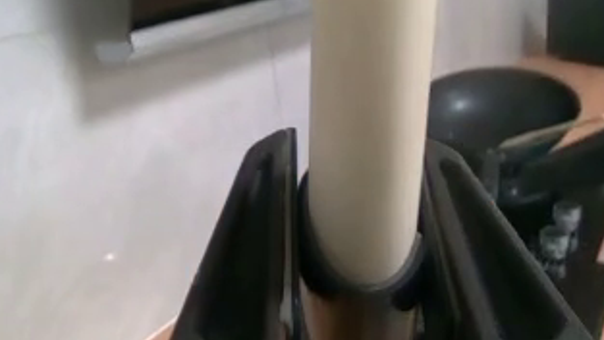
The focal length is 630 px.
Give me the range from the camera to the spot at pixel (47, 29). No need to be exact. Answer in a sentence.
The spot at pixel (47, 29) appears at a camera distance of 67 cm.

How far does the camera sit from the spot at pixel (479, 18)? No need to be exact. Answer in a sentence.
Measured from the camera, the spot at pixel (479, 18) is 161 cm away.

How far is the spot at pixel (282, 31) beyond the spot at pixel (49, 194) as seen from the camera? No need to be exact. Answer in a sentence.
Depth-wise, the spot at pixel (282, 31) exceeds the spot at pixel (49, 194) by 32 cm.

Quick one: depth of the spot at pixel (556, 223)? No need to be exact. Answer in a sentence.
From the lens, the spot at pixel (556, 223) is about 92 cm away.

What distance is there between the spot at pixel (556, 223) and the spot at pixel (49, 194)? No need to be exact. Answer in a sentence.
Between the spot at pixel (556, 223) and the spot at pixel (49, 194), the distance is 70 cm.

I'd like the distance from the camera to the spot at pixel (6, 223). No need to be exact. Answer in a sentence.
The z-distance from the camera to the spot at pixel (6, 223) is 65 cm.

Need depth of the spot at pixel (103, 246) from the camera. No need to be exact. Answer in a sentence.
In this image, the depth of the spot at pixel (103, 246) is roughly 77 cm.

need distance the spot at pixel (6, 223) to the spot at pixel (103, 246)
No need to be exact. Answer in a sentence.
From the spot at pixel (6, 223) to the spot at pixel (103, 246) it is 14 cm.

